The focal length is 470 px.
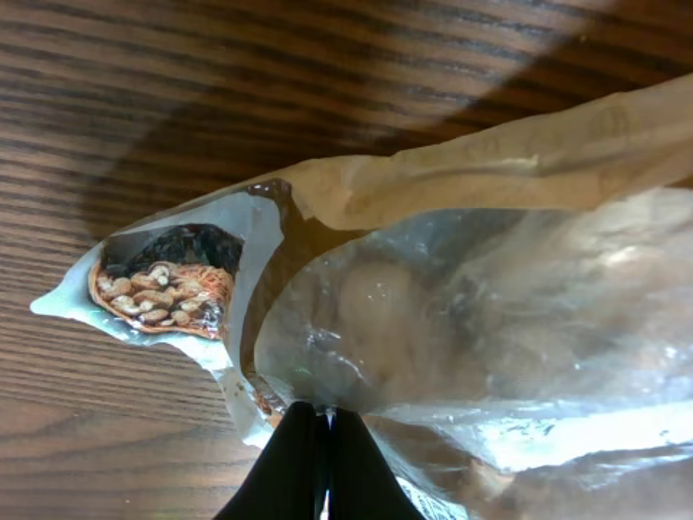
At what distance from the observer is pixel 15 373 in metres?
0.112

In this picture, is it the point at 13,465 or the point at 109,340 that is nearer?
the point at 109,340

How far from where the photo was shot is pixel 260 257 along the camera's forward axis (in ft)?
0.283

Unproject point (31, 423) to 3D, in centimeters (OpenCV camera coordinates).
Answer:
(-8.8, 4.6, 12.5)

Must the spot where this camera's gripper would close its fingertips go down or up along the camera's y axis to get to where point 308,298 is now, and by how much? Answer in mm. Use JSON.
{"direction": "up", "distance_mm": 27}

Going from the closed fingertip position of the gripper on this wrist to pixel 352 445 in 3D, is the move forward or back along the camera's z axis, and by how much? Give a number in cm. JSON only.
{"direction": "back", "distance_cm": 2.2}

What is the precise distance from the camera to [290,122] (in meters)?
0.077

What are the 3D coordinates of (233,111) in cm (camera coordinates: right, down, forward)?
(-1.8, -2.4, 7.5)

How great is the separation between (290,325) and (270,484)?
33mm

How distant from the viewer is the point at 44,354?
10.8cm

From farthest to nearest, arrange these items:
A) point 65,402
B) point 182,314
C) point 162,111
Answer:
point 65,402 → point 182,314 → point 162,111

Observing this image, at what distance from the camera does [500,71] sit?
0.071 m

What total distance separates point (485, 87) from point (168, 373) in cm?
9.2

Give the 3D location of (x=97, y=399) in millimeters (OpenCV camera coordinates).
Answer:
(-65, 36, 117)

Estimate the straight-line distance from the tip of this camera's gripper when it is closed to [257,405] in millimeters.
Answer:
18

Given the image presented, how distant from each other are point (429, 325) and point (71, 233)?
0.072 m

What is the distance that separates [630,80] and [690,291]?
0.135 ft

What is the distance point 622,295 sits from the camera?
88 mm

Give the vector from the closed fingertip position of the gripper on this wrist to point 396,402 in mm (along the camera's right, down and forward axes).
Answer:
(17, -5, 1)

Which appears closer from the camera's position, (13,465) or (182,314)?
(182,314)

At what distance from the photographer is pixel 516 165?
0.258ft

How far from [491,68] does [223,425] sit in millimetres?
104

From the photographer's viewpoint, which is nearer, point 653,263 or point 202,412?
point 653,263

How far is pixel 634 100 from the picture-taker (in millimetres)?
74

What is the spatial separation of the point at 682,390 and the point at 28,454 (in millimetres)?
171

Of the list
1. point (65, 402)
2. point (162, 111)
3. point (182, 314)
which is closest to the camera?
point (162, 111)

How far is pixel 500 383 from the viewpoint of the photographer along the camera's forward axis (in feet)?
0.316
